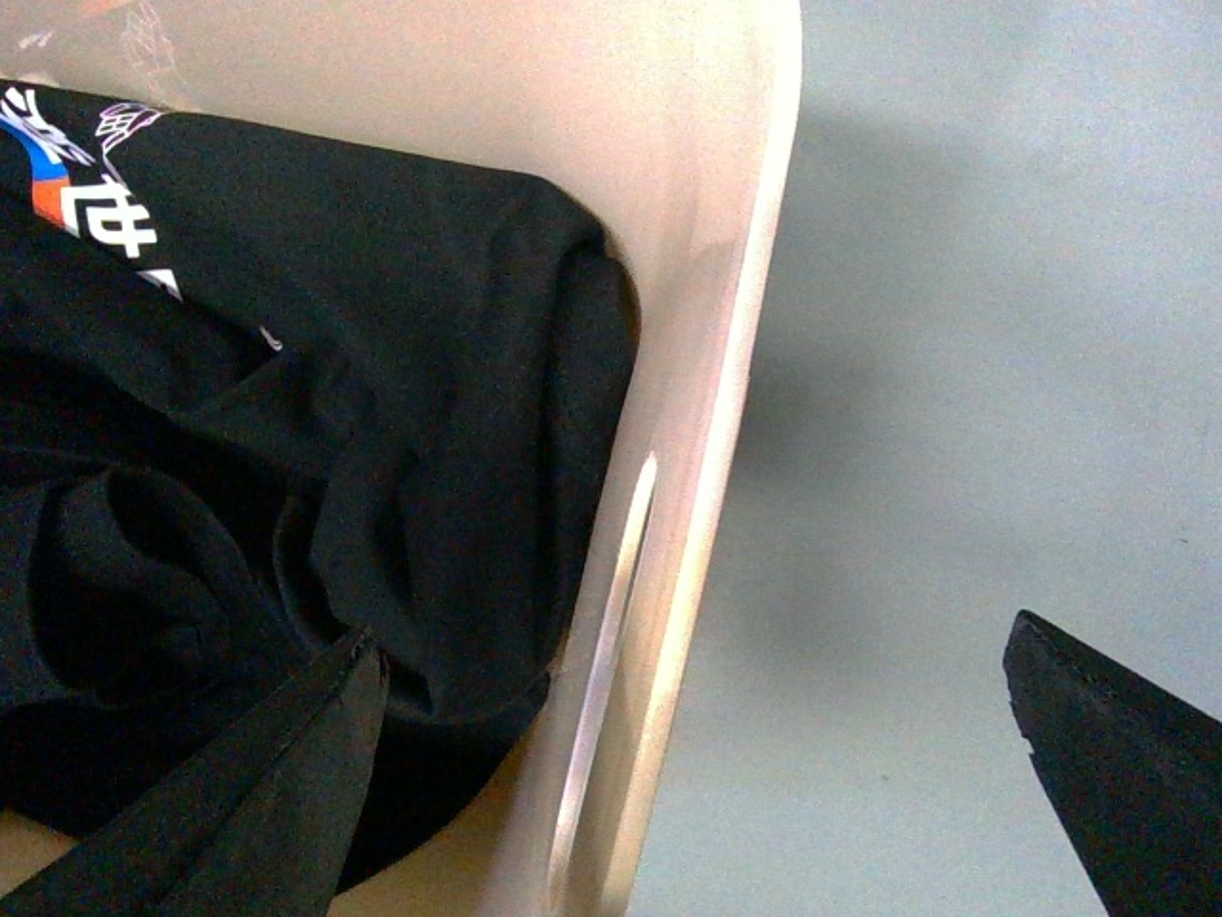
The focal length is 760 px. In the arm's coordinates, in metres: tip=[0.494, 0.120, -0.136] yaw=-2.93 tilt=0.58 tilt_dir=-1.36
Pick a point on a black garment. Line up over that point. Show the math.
Black garment: at (371, 400)
Where the gripper would land: (671, 638)
Offset right in the image ≈ -0.088 m
Offset up in the image ≈ 0.052 m
Image right, in the arm's axes = (cos(yaw), sin(yaw)) = (cos(-2.93), sin(-2.93)) = (-0.978, -0.210)
Image up, in the arm's axes = (-sin(yaw), cos(yaw)) = (0.210, -0.978)
Move = offset right × image right + offset up × image up = -0.088 × (-0.978, -0.210) + 0.052 × (0.210, -0.978) = (0.097, -0.032) m
Goal = tip + move = (0.494, 0.120) + (0.097, -0.032) = (0.591, 0.088) m
Length of the move = √(0.097² + (-0.032)²) = 0.102 m
Lined up already (within 0.02 m)? 0.102 ≥ 0.02, so no
